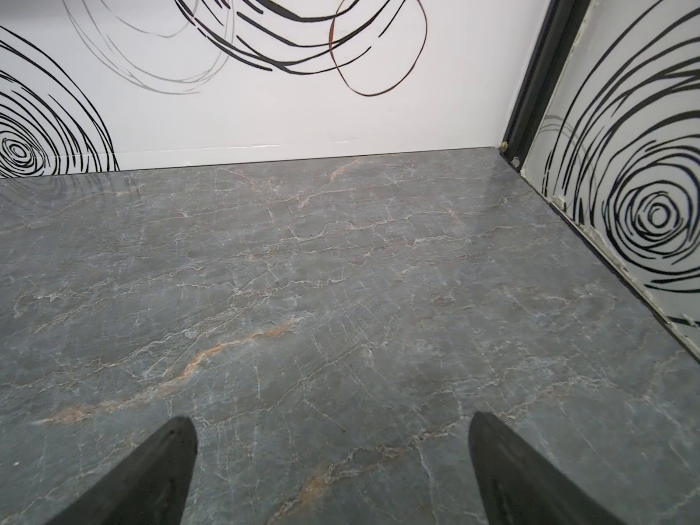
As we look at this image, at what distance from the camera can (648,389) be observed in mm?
199

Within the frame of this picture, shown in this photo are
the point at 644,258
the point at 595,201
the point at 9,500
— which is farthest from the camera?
the point at 595,201

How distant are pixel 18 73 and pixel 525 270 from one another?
658mm

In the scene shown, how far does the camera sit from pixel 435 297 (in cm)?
24.8

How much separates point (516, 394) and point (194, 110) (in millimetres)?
484

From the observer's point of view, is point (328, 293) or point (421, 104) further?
point (421, 104)

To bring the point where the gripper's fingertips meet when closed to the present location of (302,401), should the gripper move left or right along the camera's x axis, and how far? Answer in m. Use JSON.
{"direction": "left", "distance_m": 0.024}

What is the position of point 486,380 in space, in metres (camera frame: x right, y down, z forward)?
(0.089, 0.073, 0.201)

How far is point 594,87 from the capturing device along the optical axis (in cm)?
35.1

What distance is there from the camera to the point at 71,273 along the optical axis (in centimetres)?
26.7

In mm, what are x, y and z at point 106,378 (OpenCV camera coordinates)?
(-173, 77, 197)

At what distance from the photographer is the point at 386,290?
0.25 metres

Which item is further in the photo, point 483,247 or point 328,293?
point 483,247

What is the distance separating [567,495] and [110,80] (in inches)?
22.15

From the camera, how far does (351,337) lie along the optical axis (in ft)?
0.73

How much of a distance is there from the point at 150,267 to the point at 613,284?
16.18 inches

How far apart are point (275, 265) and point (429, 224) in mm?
164

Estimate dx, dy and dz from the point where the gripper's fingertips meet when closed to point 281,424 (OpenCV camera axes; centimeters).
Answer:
(-3.6, 4.4, 8.5)

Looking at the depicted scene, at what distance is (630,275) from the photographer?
32.1cm

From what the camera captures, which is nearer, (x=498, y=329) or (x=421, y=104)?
(x=498, y=329)

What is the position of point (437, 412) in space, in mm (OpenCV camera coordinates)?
(53, 87, 186)

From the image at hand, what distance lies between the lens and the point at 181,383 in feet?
0.64

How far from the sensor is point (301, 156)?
43.8 cm

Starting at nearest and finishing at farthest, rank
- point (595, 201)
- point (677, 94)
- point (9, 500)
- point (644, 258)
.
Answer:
point (9, 500) → point (677, 94) → point (644, 258) → point (595, 201)

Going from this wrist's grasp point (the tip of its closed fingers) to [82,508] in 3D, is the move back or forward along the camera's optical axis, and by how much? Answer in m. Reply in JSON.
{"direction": "back", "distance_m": 0.038}

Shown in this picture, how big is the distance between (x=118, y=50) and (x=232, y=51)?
5.79 inches

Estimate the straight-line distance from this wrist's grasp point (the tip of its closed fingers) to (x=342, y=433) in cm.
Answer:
9.5
